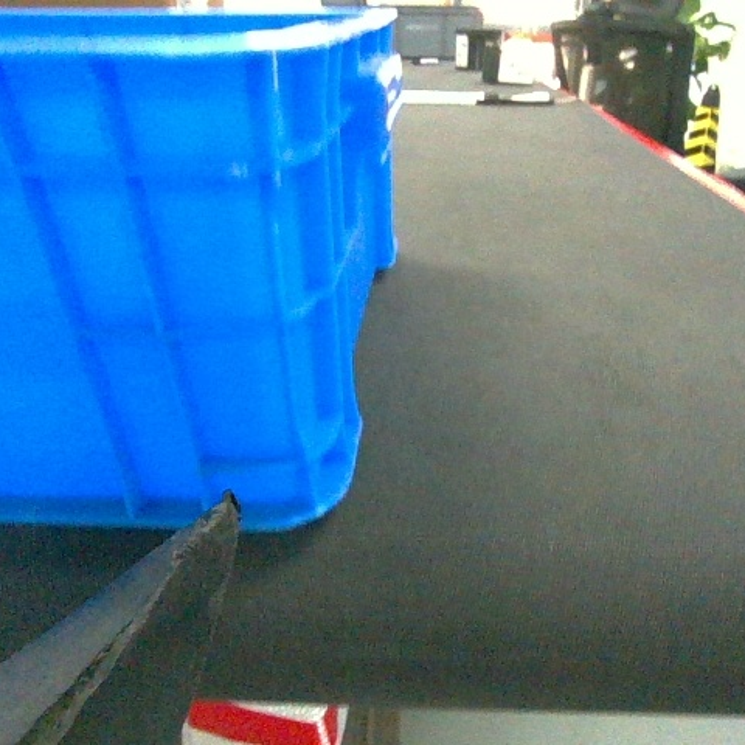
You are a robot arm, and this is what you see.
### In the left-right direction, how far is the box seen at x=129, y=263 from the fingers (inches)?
3.7 inches left

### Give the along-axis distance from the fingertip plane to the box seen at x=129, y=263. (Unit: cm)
9.6 centimeters

